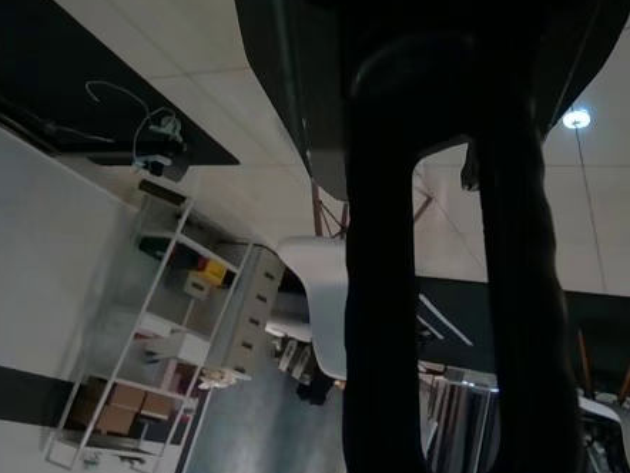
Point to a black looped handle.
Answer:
(458, 268)

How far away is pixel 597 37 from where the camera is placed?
0.07 m

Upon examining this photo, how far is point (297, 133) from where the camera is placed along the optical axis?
0.263 ft

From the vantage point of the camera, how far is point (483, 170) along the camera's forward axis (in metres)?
0.06

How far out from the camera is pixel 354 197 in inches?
2.57

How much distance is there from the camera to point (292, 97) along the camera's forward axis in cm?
7.5

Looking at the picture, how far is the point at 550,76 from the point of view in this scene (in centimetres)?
7.1
